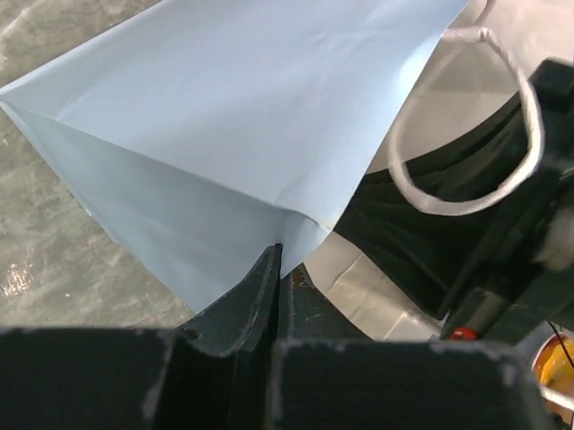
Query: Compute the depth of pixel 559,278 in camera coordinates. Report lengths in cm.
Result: about 11.3 cm
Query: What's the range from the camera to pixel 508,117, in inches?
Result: about 5.4 in
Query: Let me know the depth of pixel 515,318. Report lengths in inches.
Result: about 5.4 in
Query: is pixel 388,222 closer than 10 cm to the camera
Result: no
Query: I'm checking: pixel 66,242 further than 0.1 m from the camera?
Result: yes
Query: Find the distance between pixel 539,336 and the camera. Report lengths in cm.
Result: about 81.4 cm
